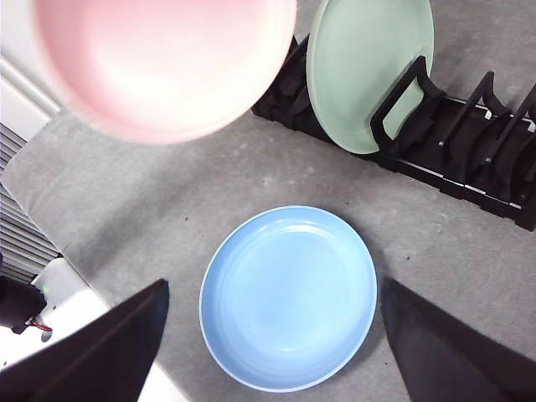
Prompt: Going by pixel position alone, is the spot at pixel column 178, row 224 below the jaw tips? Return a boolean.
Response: False

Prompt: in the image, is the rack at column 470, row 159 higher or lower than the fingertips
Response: Higher

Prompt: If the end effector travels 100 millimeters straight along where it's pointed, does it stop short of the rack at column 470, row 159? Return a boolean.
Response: True

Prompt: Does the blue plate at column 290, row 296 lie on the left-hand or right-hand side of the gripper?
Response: right

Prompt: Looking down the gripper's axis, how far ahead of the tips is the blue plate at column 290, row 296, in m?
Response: 0.24

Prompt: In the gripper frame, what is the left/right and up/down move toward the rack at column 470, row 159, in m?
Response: 0.21 to the right, 0.03 down

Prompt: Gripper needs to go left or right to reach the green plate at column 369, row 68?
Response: right

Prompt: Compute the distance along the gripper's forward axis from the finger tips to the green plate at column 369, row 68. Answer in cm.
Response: 36

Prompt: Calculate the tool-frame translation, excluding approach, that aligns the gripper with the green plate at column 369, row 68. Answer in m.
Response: 0.11 to the right, 0.06 up

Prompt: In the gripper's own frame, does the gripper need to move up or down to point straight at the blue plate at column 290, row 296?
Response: down

